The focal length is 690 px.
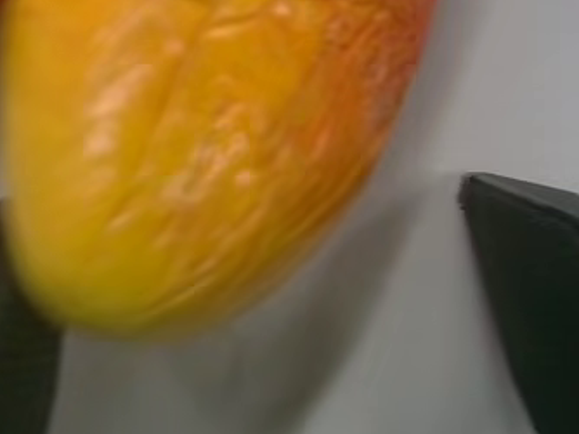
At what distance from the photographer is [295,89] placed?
61 mm

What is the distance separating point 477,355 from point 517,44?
0.156 ft

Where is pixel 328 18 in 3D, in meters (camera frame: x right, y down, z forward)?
(0.004, -0.018, 0.062)

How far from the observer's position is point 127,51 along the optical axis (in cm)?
5.8

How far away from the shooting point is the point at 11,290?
0.065 metres

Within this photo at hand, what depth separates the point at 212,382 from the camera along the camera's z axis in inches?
3.83

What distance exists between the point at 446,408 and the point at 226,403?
0.030 meters

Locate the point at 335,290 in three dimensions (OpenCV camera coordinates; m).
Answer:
(0.006, 0.010, 0.101)

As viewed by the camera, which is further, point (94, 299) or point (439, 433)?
point (439, 433)

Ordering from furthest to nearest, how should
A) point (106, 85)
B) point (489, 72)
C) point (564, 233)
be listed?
point (489, 72) → point (564, 233) → point (106, 85)

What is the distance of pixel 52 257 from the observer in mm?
60

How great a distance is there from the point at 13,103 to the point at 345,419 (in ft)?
0.203

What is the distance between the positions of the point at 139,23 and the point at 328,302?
0.181ft

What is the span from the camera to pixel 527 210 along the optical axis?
0.285 ft

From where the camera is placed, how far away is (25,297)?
0.067 metres

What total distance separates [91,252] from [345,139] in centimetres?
2.6

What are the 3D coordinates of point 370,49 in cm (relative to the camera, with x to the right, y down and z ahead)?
(0.8, -1.6, 6.6)

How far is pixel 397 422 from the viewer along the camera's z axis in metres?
0.098

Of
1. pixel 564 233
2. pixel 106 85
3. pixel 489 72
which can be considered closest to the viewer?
pixel 106 85

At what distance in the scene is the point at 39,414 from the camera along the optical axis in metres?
0.075

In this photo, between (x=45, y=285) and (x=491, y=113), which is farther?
(x=491, y=113)

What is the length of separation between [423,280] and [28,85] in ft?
0.208
